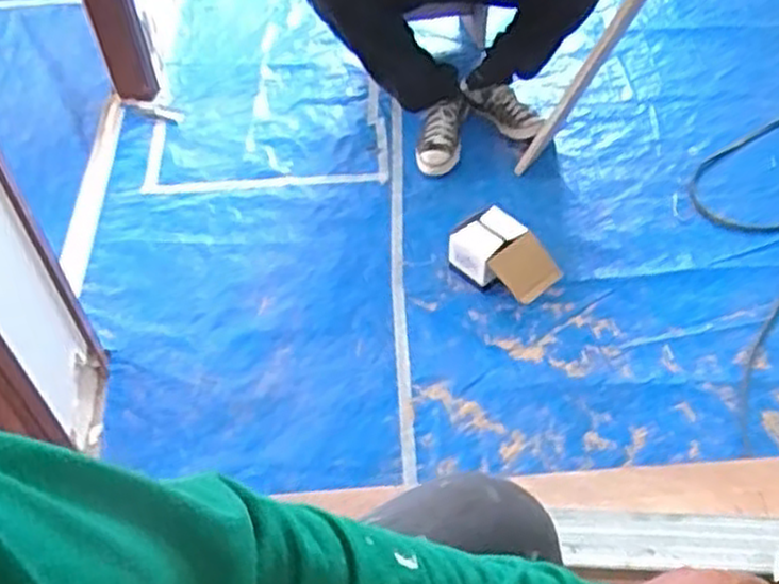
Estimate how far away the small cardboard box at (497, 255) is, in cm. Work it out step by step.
Edges: (460, 225), (544, 292)
Physical size ≈ 22.8 cm
Size in the image = √((544 − 460)² + (292 − 225)²) = 107 px
Focal length ≈ 840 px
Depth = focal length × physical size / size in the image = 840 × 22.8 / 107 = 179.0 cm
